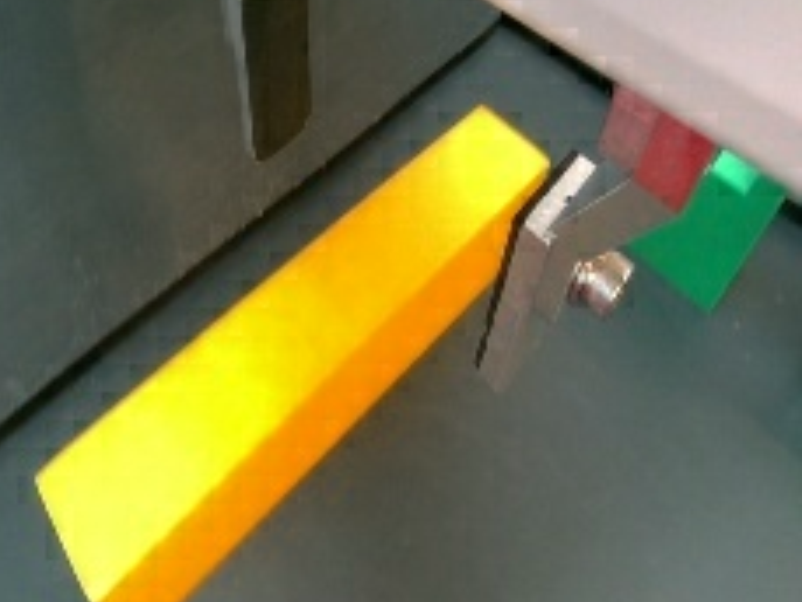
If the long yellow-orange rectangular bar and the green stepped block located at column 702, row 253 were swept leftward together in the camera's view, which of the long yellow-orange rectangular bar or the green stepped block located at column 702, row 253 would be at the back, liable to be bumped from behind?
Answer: the green stepped block
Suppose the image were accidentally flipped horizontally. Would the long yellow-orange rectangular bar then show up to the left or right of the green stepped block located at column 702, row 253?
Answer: right
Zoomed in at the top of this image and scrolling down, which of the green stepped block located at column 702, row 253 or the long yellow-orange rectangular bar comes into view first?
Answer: the green stepped block
